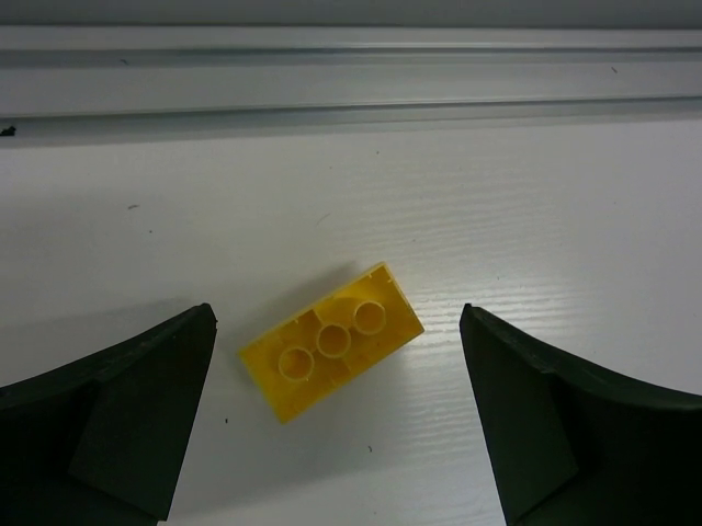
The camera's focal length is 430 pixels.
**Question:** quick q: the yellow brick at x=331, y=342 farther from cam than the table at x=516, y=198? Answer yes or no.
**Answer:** No

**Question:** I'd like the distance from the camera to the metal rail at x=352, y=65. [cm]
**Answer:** The camera is 19.1 cm from the metal rail at x=352, y=65.

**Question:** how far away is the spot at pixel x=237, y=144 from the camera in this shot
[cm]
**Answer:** That's 17.9 cm.

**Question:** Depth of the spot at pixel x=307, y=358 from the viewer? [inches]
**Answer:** 6.2 in from the camera.

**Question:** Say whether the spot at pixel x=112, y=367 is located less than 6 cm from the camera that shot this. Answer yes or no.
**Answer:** No

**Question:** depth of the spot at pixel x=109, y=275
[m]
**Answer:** 0.165 m from the camera.

